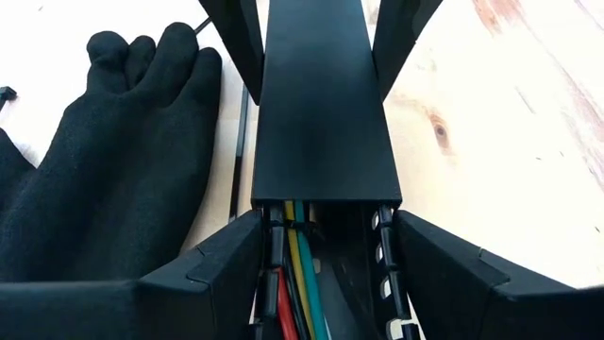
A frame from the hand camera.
Input: depth from camera for point x=572, y=186
A. 16.9 centimetres
B. 23.7 centimetres
Output: A.
Input: What's the distance to point x=169, y=235 from the camera position?
A. 13.0 centimetres
B. 7.0 centimetres
C. 24.1 centimetres
D. 3.8 centimetres
Output: A.
Input: Find the real distance, not the image one, between point x=169, y=235 and point x=219, y=97.
A. 9.1 centimetres
B. 5.9 centimetres
Output: A.
Input: Who's farther from the camera here, point x=550, y=271 or point x=219, y=97?
A. point x=550, y=271
B. point x=219, y=97
Output: B.
Input: closer to camera: point x=443, y=162 or point x=450, y=64?
A. point x=443, y=162
B. point x=450, y=64
Output: A.
Input: I need the actual distance from point x=550, y=271 to point x=450, y=64, not the on-screen one.
A. 8.9 centimetres
B. 14.9 centimetres
Output: B.
